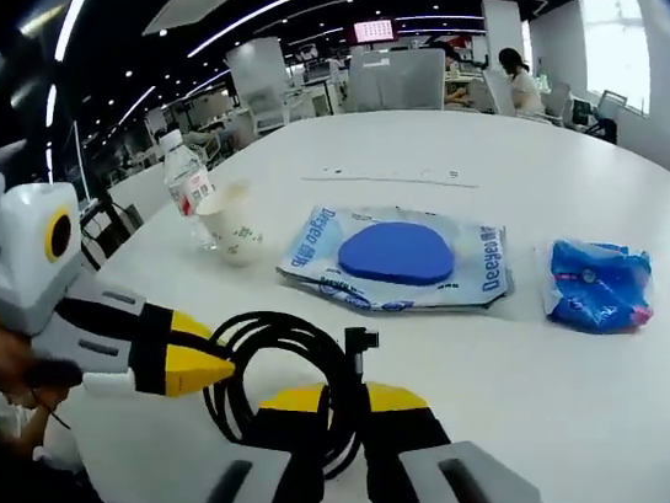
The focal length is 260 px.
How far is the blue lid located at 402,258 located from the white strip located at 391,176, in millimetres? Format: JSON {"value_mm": 217}
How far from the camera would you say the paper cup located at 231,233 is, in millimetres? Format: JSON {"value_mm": 290}
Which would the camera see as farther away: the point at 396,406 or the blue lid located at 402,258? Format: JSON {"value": "blue lid located at 402,258"}
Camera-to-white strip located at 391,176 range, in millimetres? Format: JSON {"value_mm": 416}
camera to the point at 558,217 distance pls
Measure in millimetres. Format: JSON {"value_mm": 257}
